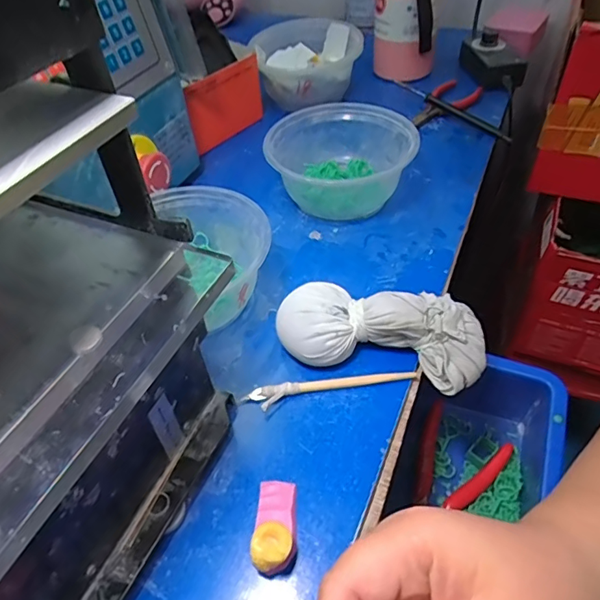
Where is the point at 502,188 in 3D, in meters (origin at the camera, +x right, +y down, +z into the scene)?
(0.338, -0.186, 0.818)

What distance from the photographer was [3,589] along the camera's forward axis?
0.615ft

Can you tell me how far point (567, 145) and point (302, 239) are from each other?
34.3 centimetres

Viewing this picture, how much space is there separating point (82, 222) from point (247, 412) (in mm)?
164

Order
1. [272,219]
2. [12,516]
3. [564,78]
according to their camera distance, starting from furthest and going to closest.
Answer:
1. [564,78]
2. [272,219]
3. [12,516]

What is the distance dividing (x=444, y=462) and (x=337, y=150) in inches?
12.61

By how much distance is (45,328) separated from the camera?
18.3 centimetres

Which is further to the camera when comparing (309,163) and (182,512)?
(309,163)

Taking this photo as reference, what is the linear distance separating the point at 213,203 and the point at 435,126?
0.294m

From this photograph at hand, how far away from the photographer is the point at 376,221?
0.451 meters

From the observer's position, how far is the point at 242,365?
35.1cm

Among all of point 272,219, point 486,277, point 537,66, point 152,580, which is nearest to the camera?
point 152,580

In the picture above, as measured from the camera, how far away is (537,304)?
1.987 ft

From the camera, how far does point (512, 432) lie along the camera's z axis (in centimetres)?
44.9

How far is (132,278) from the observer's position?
0.658 feet

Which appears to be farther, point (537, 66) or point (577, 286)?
point (537, 66)

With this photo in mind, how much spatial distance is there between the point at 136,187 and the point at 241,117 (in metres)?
0.393

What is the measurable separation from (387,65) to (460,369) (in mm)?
474

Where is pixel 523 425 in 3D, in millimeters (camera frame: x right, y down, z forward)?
(203, 114, 446)

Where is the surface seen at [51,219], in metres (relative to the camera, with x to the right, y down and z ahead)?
(-0.117, -0.038, 0.231)

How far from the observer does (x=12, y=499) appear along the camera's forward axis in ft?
0.450

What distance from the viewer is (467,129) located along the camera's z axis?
54.4 centimetres

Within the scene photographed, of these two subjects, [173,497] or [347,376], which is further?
[347,376]
